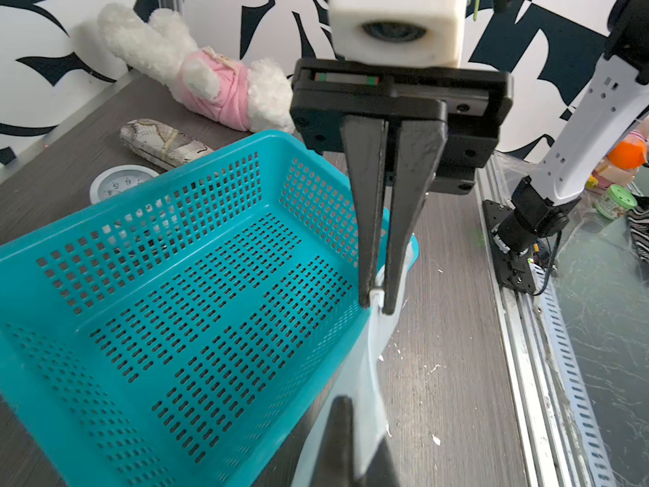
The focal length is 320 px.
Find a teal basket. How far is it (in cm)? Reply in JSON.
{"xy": [163, 323], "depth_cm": 35.4}
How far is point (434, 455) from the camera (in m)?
0.356
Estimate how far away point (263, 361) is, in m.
0.361
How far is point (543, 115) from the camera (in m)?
0.734
